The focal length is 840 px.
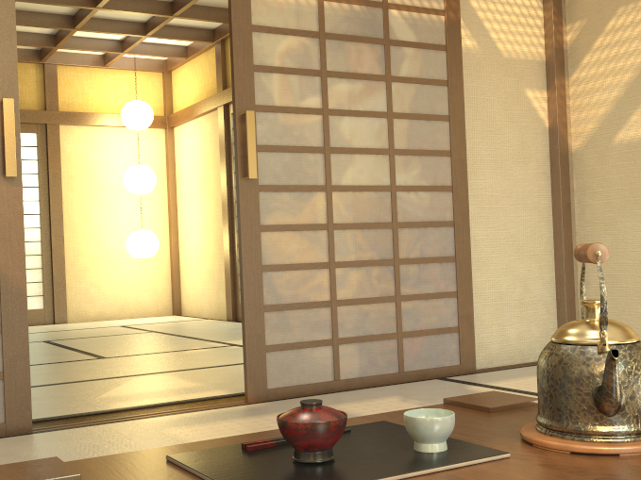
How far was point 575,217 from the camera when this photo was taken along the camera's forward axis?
15.9 ft

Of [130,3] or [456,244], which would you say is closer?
[456,244]

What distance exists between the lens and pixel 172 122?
9728 millimetres

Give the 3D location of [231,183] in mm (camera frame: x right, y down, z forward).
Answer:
(-911, -580, 8549)

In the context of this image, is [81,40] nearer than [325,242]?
No

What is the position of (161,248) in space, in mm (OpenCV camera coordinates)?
(-1878, 101, 9822)

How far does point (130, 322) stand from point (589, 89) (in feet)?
18.9

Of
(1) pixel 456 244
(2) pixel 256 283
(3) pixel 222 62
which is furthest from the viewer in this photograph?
(3) pixel 222 62

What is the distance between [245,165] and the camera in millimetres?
3711

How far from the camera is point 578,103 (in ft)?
15.8

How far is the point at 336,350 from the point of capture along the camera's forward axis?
393cm

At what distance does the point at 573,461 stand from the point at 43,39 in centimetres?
832

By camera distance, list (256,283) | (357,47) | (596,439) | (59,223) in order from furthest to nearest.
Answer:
(59,223) → (357,47) → (256,283) → (596,439)

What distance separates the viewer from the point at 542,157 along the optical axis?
4.82m

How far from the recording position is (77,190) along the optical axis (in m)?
9.32

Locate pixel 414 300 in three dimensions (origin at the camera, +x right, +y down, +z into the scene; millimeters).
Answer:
(466, 300, 4182)

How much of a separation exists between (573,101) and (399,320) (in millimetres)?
1722

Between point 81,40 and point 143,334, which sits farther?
point 81,40

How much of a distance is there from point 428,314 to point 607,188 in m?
1.28

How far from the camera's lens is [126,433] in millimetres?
3084

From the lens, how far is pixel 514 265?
15.4ft

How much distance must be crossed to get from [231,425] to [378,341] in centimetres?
111

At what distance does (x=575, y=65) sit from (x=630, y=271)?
120 centimetres
